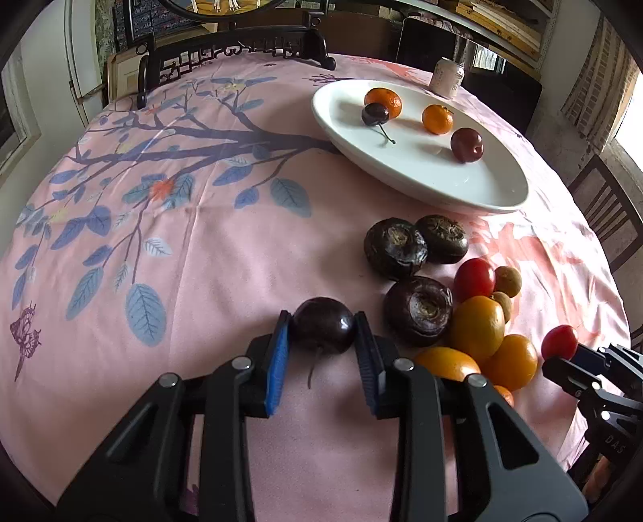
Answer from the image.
more remote of the point at (319, 208) and the point at (170, 84): the point at (170, 84)
distance camera to the point at (437, 110): 239 mm
camera distance the point at (401, 93) minus the point at (152, 138): 70 mm
extra camera distance the point at (474, 204) compared to the point at (281, 441): 55 mm
the point at (474, 204) to the point at (281, 441) dist: 186 mm
